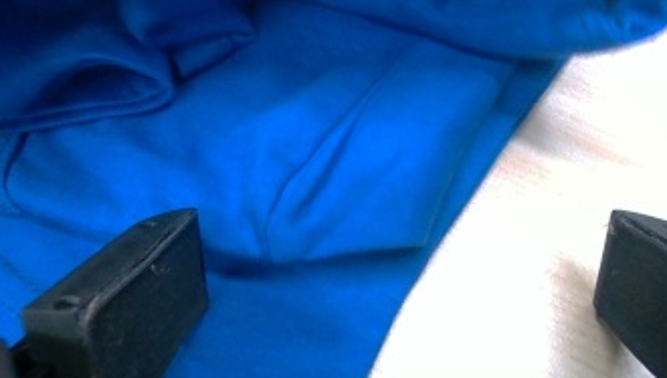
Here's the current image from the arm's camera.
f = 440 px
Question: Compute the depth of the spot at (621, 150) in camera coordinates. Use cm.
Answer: Approx. 11.3cm.

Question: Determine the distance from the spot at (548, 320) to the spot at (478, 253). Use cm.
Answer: Approx. 2.1cm.

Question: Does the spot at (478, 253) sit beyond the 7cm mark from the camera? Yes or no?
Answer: Yes.

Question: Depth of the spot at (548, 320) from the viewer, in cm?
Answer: Approx. 9.4cm.

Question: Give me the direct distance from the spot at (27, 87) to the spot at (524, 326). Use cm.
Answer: Approx. 12.4cm.

